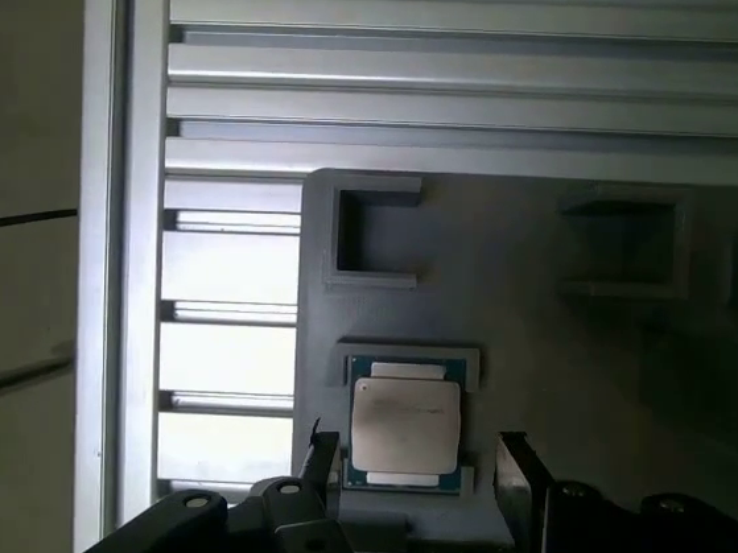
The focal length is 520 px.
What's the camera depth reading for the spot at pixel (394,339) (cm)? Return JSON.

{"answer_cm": 21.7}

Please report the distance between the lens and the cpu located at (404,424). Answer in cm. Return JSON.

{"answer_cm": 20.3}

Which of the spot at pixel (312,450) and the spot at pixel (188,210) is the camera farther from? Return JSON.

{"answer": "spot at pixel (188,210)"}

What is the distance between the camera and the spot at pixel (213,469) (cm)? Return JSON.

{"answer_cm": 22.8}

